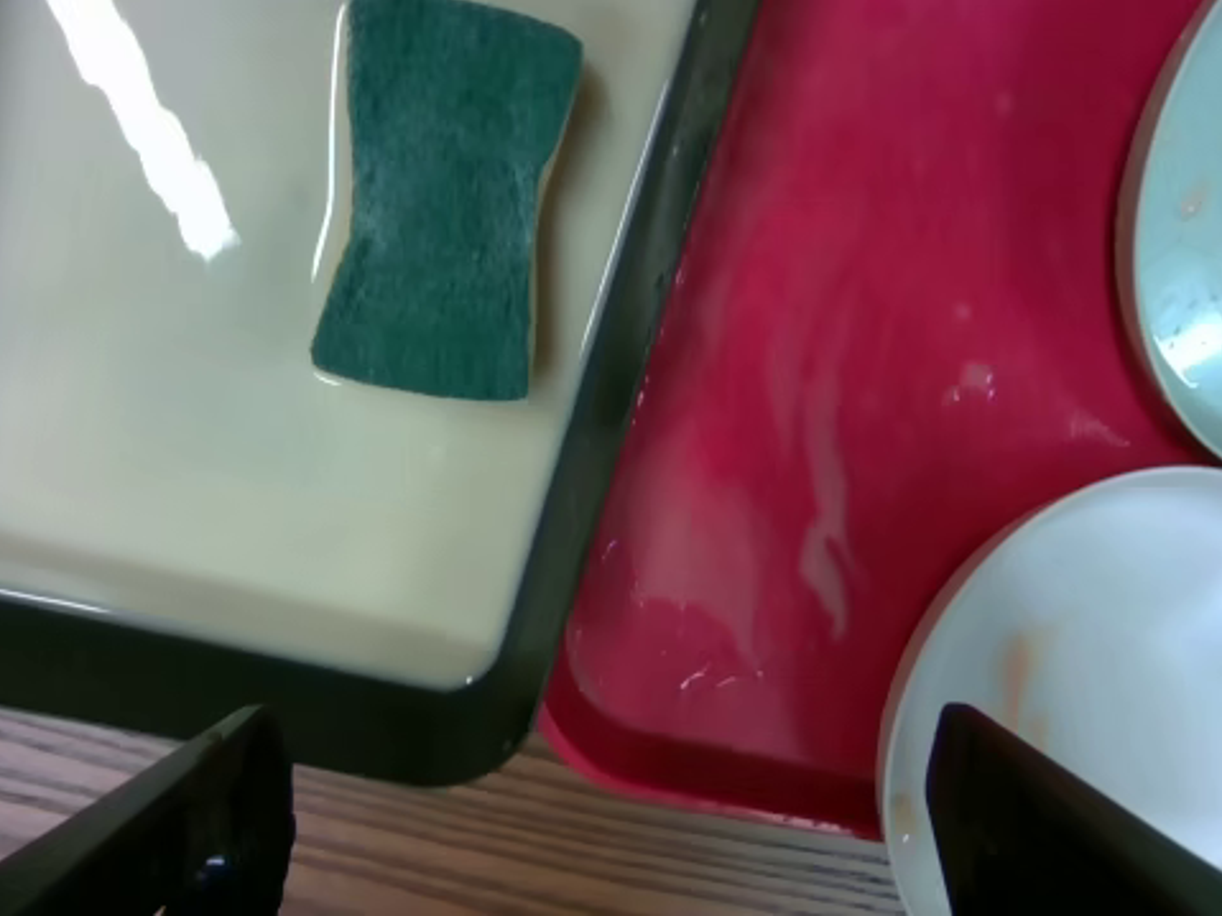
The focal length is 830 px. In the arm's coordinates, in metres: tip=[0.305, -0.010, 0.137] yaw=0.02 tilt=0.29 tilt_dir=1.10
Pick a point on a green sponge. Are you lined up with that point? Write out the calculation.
Green sponge: at (465, 72)
Spot straight below the gripper: (536, 476)
Gap right in the picture ~ -0.017 m
Gap up in the picture ~ 0.100 m
Picture right, in the arm's axes = (cos(yaw), sin(yaw)) = (cos(0.02), sin(0.02)) = (1.000, 0.020)
Picture up, in the arm's axes = (-sin(yaw), cos(yaw)) = (-0.020, 1.000)
Move = gap right * picture right + gap up * picture up = -0.017 * (1.000, 0.020) + 0.100 * (-0.020, 1.000) = (-0.019, 0.100) m
New position = tip + move = (0.305, -0.010) + (-0.019, 0.100) = (0.286, 0.090) m
Length of the move = sqrt((-0.019)**2 + 0.100**2) = 0.102 m
Lined up (within 0.02 m)? 0.102 >= 0.02, so no
